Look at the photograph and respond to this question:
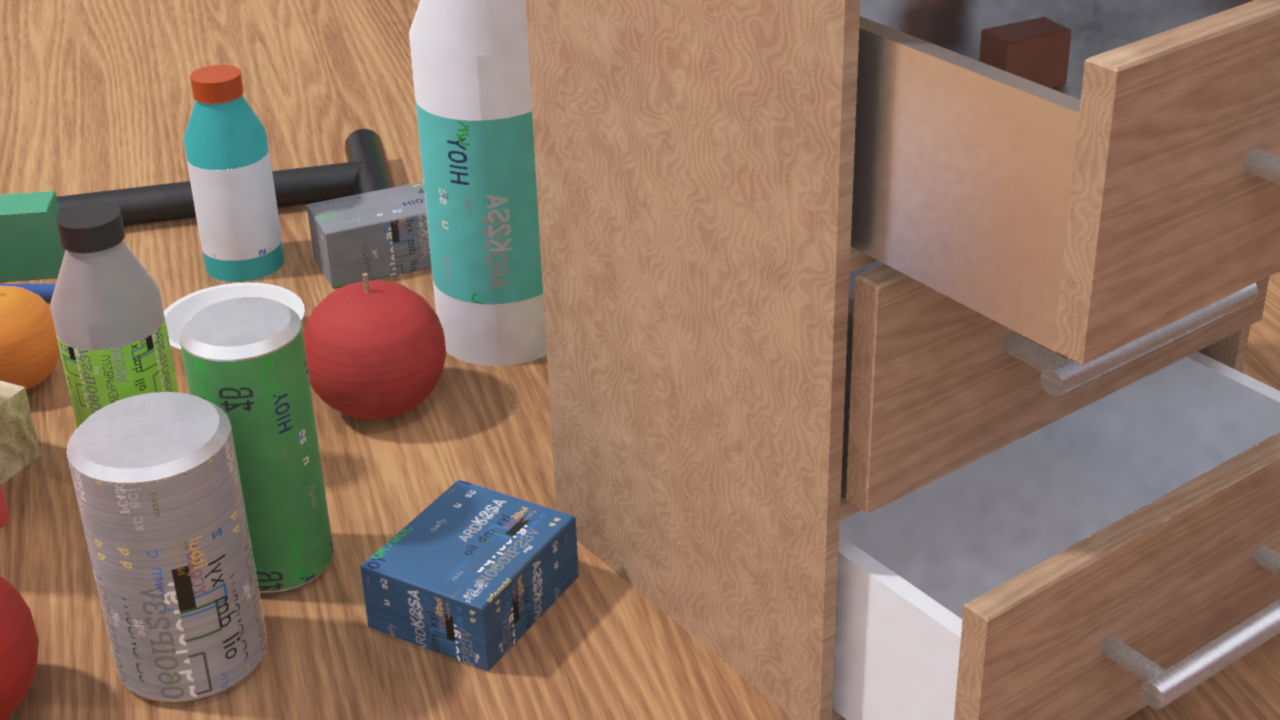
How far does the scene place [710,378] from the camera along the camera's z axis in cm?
70.7

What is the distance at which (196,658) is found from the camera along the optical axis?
0.74 meters

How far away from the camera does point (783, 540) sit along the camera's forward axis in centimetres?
70.2

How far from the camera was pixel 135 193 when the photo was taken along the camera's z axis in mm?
1153

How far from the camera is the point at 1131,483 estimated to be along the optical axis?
34.07 inches

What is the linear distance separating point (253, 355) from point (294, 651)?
0.14m

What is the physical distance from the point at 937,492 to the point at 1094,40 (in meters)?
0.23

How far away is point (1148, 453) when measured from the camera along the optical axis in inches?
33.71

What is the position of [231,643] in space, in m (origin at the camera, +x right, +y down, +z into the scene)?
(-0.175, 0.121, 0.752)

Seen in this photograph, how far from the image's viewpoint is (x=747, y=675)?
760mm

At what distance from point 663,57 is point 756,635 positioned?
9.76 inches

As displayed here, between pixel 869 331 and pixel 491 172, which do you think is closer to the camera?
pixel 869 331

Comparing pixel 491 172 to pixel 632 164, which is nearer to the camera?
pixel 632 164

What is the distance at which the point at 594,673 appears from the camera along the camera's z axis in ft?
2.52

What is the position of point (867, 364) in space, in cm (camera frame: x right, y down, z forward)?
(8.2, 0.2, 63.7)

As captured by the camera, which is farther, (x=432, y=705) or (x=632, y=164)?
(x=432, y=705)

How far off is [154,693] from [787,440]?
29.7cm
